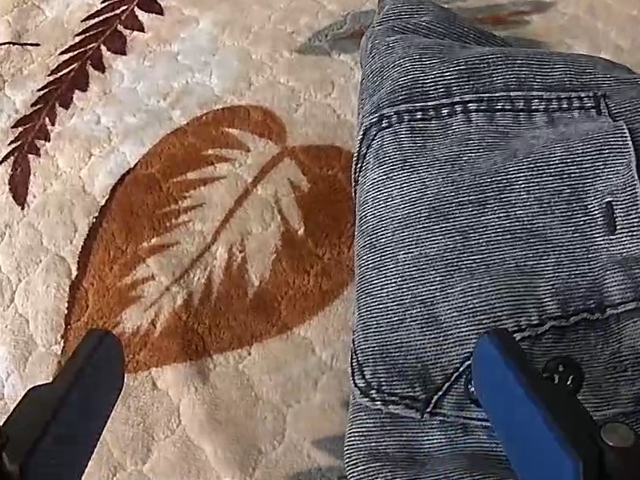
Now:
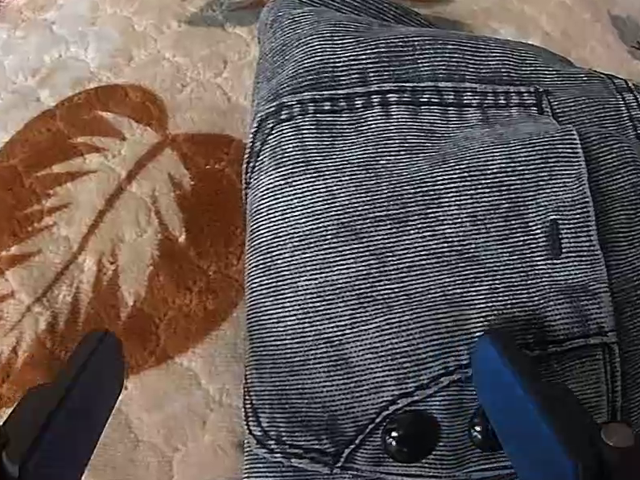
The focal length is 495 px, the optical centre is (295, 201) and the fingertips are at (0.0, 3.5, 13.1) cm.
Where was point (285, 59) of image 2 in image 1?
[383, 78]
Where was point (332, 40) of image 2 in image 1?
[420, 61]
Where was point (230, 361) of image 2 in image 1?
[340, 332]
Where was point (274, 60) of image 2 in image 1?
[374, 80]
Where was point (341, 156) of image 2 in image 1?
[431, 155]
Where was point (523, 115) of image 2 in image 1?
[583, 116]
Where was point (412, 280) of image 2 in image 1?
[490, 252]
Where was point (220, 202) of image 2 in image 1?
[333, 201]
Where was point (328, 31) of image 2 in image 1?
[418, 53]
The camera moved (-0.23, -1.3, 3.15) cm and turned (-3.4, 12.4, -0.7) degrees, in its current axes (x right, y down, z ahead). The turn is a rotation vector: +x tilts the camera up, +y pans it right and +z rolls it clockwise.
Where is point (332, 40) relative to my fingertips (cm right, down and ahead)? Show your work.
In image 1: (420, 61)
Lens distortion: too large to triangulate
Depth by eye: about 15.3 cm
Right of the camera: about 1.2 cm
Down from the camera: about -5.2 cm
Offset = (right, down, depth) - fingertips = (1.2, -5.2, 15.3) - (0.0, 3.5, 13.1) = (1.2, -8.7, 2.2) cm
Between the fingers? no
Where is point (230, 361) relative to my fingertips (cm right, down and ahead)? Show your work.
In image 1: (340, 332)
Lens distortion: small
With the camera's turn undone = (340, 332) rotated by (3.4, -12.4, 0.7) degrees = (231, 301)
Disparity in y = 301 - 361 = -60 px
Pixels from centre = 301 - 201 = 100 px
Depth = (focal length * move down - pixels from centre * move ahead) / disparity = (495 * (-1.3) - 100 * 3.15) / (-60) = (-643.5 - 315) / (-60) = -958.5 / (-60) = 16.0 cm
Right of the camera: about -2.2 cm
Down from the camera: about 5.4 cm
Offset = (right, down, depth) - fingertips = (-2.2, 5.4, 16.0) - (0.0, 3.5, 13.1) = (-2.2, 1.9, 2.9) cm
Between the fingers? no
